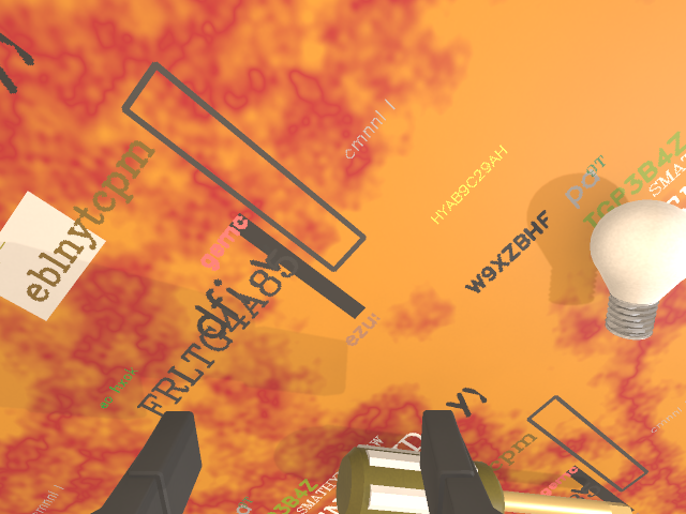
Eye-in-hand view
range the screwdriver seen at <404, 493> to the spot at pixel <600, 210>: 4 inches
range the bulb seen at <639, 262> to the spot at pixel <92, 369>: 6 inches
range the spot at pixel <412, 368> to the spot at pixel <488, 155>: 3 inches
range the spot at pixel <567, 102> to the spot at pixel <24, 272>: 6 inches
lens-to-screwdriver seen at <404, 493> distance: 5 inches
measured depth of the spot at pixel <24, 272>: 4 inches
the bulb seen at <639, 262> camera distance: 4 inches
